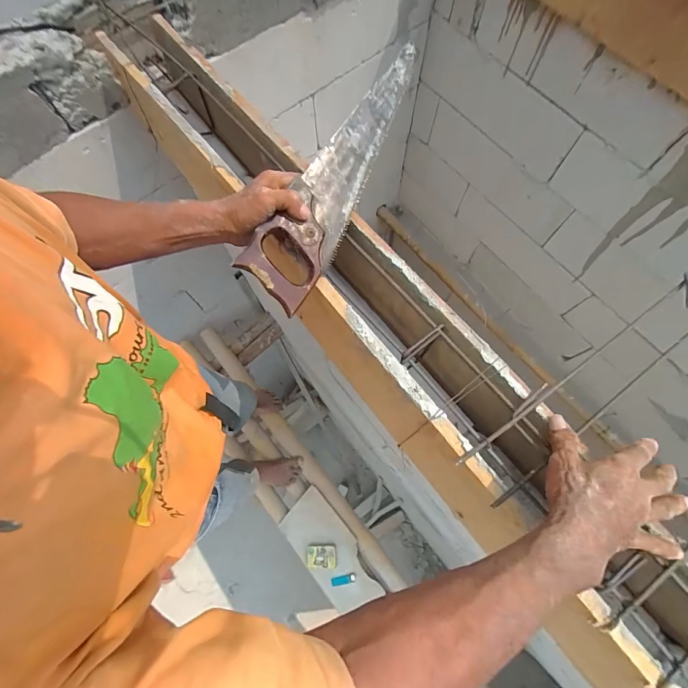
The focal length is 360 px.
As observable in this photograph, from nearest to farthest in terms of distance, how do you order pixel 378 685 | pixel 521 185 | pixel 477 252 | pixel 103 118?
pixel 378 685 → pixel 103 118 → pixel 521 185 → pixel 477 252

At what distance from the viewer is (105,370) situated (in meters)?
0.252

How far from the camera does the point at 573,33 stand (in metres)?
0.864

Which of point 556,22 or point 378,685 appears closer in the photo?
point 378,685

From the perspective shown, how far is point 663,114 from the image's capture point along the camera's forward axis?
2.719ft

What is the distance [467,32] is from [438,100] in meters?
0.216

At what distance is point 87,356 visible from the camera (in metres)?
0.232

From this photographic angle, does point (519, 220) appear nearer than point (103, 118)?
No

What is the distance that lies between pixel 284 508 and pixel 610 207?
1.407 metres

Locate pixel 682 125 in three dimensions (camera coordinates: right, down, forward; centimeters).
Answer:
(76.4, -49.4, 81.0)

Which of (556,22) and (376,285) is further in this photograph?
(556,22)

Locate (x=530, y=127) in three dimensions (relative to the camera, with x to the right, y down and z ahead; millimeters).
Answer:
(571, -663, 1095)

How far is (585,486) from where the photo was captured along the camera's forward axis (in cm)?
30.4

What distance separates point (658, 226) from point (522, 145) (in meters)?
0.463

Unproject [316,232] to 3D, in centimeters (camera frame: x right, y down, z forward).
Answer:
(-3.3, -13.5, 43.6)

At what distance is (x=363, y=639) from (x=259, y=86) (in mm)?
1102

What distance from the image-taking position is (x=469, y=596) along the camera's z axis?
0.255 metres

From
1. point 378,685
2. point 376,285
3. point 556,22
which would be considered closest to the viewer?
point 378,685

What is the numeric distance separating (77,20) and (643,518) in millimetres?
1098

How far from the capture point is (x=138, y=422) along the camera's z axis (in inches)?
10.87

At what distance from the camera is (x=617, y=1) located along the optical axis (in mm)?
757

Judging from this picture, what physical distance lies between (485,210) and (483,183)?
11.5cm

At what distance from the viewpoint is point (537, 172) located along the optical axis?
3.851 feet
